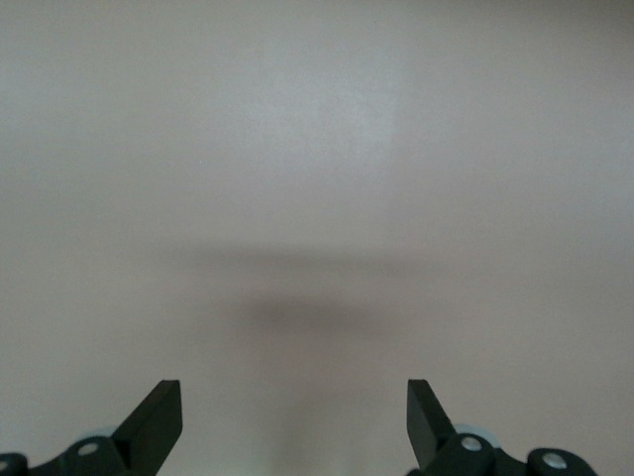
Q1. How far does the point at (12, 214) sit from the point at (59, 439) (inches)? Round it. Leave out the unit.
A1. 14

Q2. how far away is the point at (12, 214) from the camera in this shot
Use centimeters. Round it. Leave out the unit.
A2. 52

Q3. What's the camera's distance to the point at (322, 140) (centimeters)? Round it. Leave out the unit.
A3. 50

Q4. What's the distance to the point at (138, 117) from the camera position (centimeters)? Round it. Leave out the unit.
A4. 50

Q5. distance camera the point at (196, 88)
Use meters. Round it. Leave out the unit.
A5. 0.49

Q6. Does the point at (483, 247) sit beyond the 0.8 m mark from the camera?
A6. no

